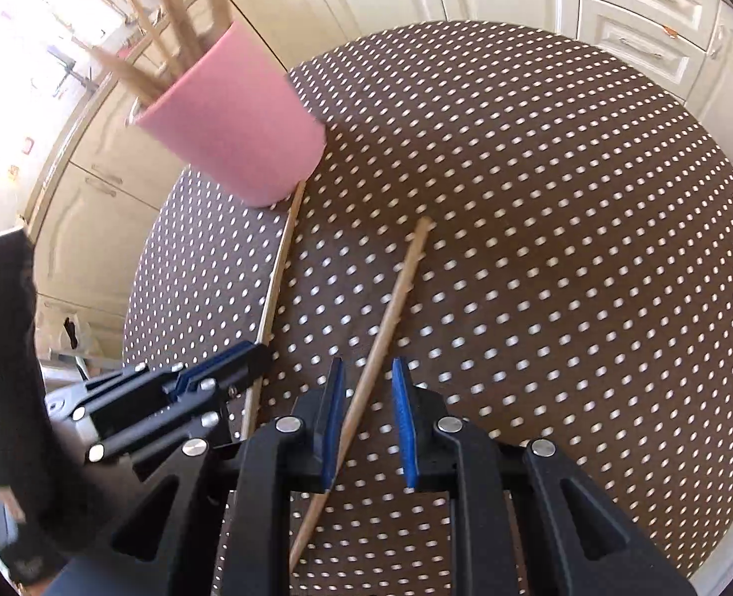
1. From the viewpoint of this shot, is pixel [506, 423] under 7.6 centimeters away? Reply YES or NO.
NO
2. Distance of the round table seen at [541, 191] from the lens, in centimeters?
13.8 centimeters
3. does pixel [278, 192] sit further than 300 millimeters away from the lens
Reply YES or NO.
NO
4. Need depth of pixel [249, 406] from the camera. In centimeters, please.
16.9 centimeters
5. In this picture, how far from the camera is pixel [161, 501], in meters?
0.049 meters
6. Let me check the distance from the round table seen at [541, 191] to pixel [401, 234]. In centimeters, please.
8.2 centimeters
